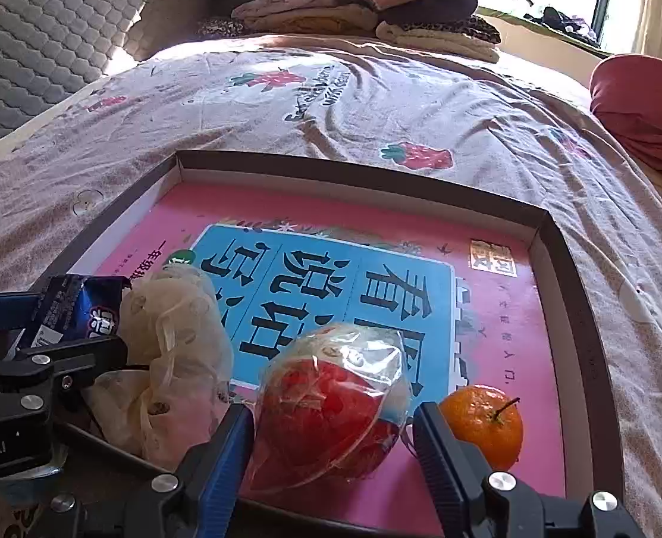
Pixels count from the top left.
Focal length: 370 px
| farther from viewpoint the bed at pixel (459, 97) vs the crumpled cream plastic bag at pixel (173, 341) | The bed. |
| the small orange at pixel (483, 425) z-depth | 11.2 centimeters. |
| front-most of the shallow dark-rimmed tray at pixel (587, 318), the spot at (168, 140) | The shallow dark-rimmed tray at pixel (587, 318). |
